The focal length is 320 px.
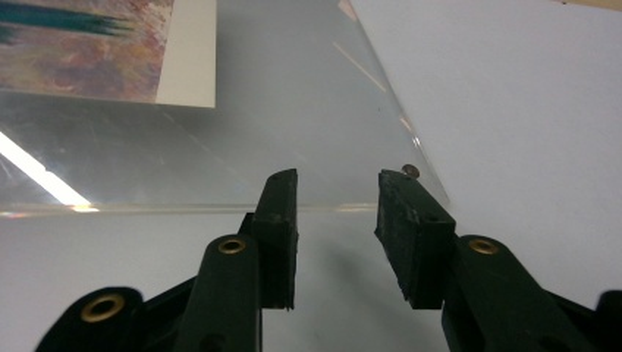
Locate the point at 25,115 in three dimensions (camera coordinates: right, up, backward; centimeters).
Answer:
(-15.2, 3.2, -16.9)

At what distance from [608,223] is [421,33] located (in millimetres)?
148

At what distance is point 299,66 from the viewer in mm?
192

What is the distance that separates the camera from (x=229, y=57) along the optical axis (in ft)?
0.644

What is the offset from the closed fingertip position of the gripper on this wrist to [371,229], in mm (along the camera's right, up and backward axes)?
(17, -16, -21)

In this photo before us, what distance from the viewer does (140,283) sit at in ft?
0.411

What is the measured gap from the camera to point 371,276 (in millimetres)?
123

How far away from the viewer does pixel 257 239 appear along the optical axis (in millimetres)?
70

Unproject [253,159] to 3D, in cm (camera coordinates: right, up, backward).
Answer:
(-2.6, 0.7, -14.6)

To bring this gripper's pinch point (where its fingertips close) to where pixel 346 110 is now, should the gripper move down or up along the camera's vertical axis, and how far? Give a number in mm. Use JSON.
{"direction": "up", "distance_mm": 42}

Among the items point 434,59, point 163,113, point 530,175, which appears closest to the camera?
point 530,175

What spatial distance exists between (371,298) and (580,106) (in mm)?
152

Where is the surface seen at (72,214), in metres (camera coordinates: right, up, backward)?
(-0.101, -0.017, -0.134)

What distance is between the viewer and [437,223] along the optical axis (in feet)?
0.224

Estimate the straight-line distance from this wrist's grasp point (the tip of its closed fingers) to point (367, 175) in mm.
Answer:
35

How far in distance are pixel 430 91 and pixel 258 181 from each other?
0.364 ft

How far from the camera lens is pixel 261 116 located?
166mm

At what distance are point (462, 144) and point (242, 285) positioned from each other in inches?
5.40

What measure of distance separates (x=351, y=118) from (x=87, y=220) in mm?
131

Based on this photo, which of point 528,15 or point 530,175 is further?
point 528,15

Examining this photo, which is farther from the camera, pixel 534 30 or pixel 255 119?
pixel 534 30

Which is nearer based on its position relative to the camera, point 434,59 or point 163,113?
point 163,113

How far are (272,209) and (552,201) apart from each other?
129 mm

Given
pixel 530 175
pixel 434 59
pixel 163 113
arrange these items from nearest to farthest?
1. pixel 530 175
2. pixel 163 113
3. pixel 434 59

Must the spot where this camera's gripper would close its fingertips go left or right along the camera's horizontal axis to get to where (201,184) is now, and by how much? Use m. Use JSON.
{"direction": "left", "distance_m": 0.055}

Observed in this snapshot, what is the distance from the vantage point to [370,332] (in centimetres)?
11.1

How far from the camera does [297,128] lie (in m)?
0.163
